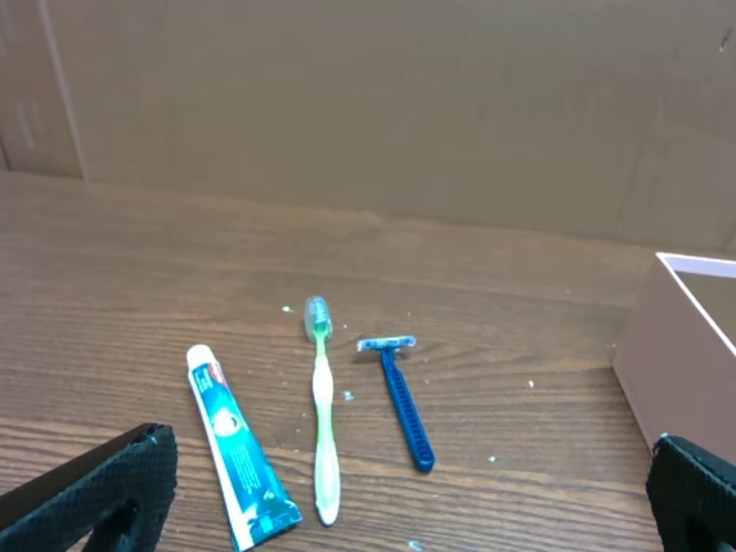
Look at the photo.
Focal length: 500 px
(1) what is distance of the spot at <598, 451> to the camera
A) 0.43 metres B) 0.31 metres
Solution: B
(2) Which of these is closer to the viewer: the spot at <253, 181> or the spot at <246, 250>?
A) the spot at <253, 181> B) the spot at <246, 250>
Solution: B
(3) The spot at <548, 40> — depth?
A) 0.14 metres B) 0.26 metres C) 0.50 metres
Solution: C
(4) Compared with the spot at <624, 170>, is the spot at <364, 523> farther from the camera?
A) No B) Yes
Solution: A
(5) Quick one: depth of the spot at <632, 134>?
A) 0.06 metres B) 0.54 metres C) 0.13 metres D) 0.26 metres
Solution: B
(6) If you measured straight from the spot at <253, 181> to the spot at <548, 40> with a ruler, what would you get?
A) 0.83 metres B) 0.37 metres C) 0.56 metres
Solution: B
